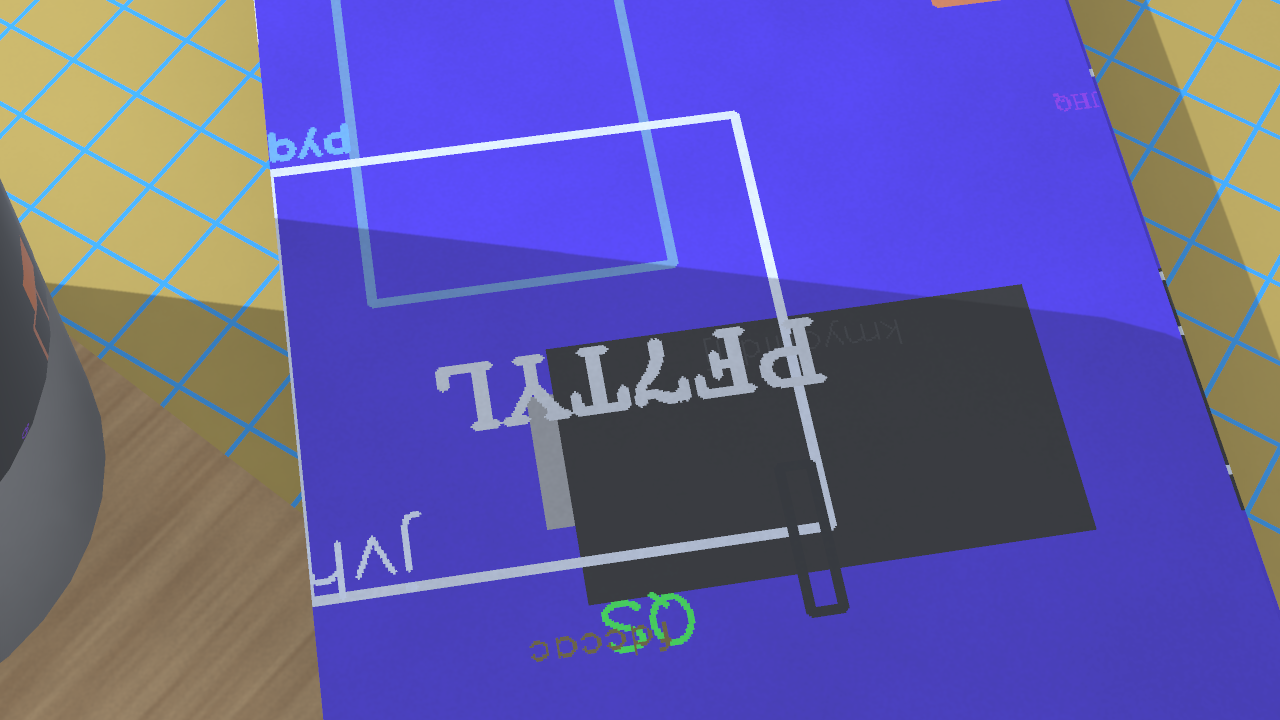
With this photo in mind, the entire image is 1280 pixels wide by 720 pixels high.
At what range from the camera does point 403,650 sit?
297mm

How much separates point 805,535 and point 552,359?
0.048 m

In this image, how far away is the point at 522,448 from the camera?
1.028 feet

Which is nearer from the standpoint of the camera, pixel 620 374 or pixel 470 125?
pixel 620 374

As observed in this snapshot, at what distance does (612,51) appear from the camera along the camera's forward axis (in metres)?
0.351

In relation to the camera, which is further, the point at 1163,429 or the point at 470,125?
the point at 470,125

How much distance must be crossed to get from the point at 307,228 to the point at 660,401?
0.065 meters

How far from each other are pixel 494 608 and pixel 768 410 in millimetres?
53

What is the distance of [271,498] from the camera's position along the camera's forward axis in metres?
0.341

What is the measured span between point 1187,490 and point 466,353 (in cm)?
11.2

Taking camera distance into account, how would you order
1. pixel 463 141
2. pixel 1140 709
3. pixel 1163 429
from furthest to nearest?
pixel 463 141, pixel 1163 429, pixel 1140 709

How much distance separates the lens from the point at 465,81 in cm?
34.8

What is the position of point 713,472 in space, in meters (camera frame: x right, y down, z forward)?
(0.011, 0.017, 0.312)

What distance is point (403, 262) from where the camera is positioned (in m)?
0.329

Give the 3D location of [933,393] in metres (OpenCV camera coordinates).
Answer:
(0.045, 0.005, 0.319)

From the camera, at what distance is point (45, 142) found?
0.376 meters

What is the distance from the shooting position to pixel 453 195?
0.336 metres

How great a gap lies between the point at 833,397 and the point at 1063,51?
8.0cm

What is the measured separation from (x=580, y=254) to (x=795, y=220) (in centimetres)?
3.5

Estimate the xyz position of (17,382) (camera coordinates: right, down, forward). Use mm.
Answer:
(-88, 3, 293)

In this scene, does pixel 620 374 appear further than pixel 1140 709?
Yes

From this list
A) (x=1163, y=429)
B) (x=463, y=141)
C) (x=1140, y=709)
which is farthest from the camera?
(x=463, y=141)

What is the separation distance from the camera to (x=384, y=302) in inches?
12.82
